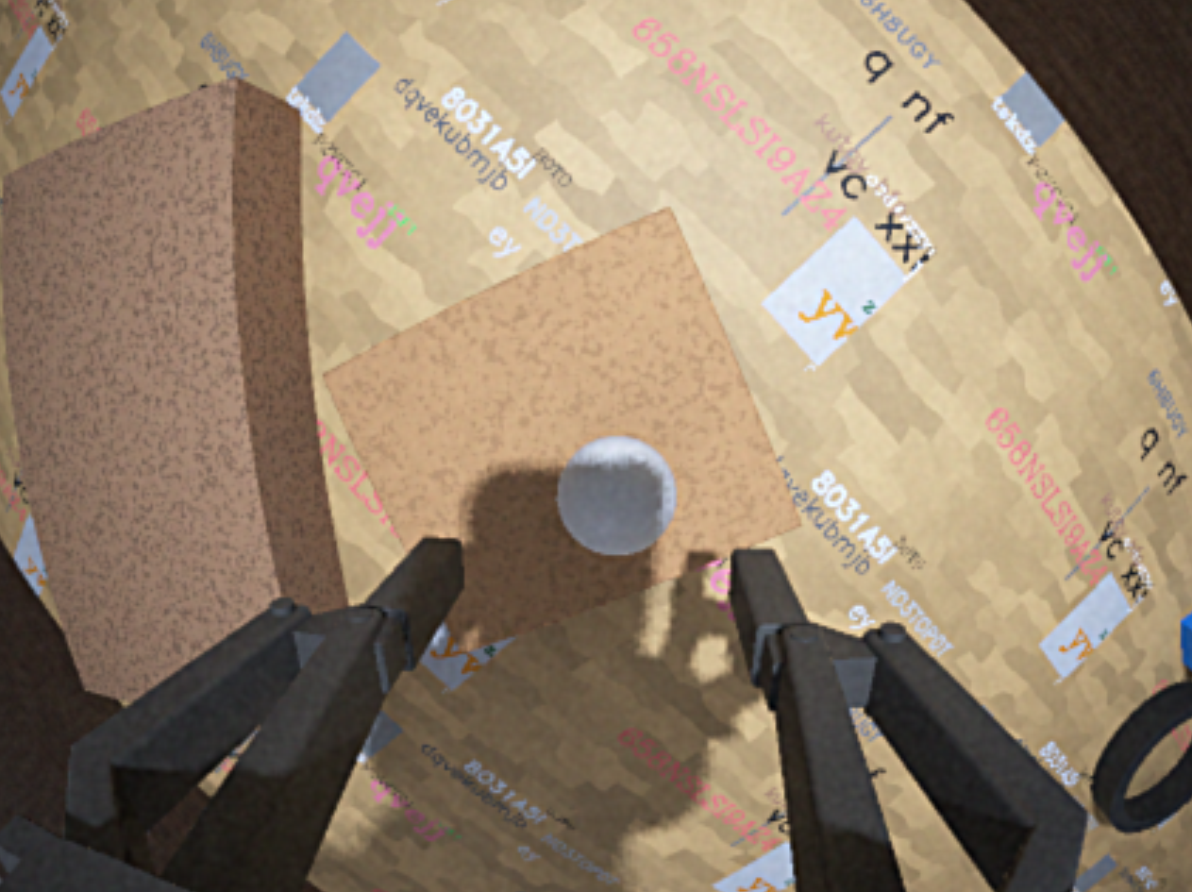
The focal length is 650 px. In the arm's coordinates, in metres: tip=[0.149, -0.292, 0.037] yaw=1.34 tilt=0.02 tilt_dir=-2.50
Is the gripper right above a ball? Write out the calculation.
Ball: at (615, 496)
Spot straight below the gripper: (610, 508)
Offset right in the image ~ 0.001 m
Offset up in the image ~ 0.003 m
Image right, in the arm's axes = (cos(yaw), sin(yaw)) = (cos(1.34), sin(1.34)) = (0.229, 0.973)
Image up, in the arm's axes = (-sin(yaw), cos(yaw)) = (-0.973, 0.229)
Move = offset right * image right + offset up * image up = 0.001 * (0.229, 0.973) + 0.003 * (-0.973, 0.229) = (-0.003, 0.002) m
New position = tip + move = (0.149, -0.292) + (-0.003, 0.002) = (0.146, -0.290) m
Distance to move = sqrt((-0.003)**2 + 0.002**2) = 0.004 m
Lined up (within 0.02 m)? 0.004 < 0.02, so yes
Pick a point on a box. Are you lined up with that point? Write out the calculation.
Box: at (550, 386)
Spot straight below the gripper: (610, 508)
Offset right in the image ~ -0.023 m
Offset up in the image ~ 0.029 m
Image right, in the arm's axes = (cos(yaw), sin(yaw)) = (cos(1.34), sin(1.34)) = (0.229, 0.973)
Image up, in the arm's axes = (-sin(yaw), cos(yaw)) = (-0.973, 0.229)
Move = offset right * image right + offset up * image up = -0.023 * (0.229, 0.973) + 0.029 * (-0.973, 0.229) = (-0.033, -0.016) m
New position = tip + move = (0.149, -0.292) + (-0.033, -0.016) = (0.116, -0.308) m
Distance to move = sqrt((-0.033)**2 + (-0.016)**2) = 0.037 m
Lined up (within 0.02 m)? 0.037 >= 0.02, so no
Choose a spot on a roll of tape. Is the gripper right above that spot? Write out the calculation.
Roll of tape: at (1139, 740)
Spot straight below the gripper: (610, 508)
Offset right in the image ~ 0.278 m
Offset up in the image ~ -0.149 m
Image right, in the arm's axes = (cos(yaw), sin(yaw)) = (cos(1.34), sin(1.34)) = (0.229, 0.973)
Image up, in the arm's axes = (-sin(yaw), cos(yaw)) = (-0.973, 0.229)
Move = offset right * image right + offset up * image up = 0.278 * (0.229, 0.973) + (-0.149) * (-0.973, 0.229) = (0.209, 0.236) m
New position = tip + move = (0.149, -0.292) + (0.209, 0.236) = (0.358, -0.056) m
Distance to move = sqrt(0.209**2 + 0.236**2) = 0.315 m
Lined up (within 0.02 m)? 0.315 >= 0.02, so no
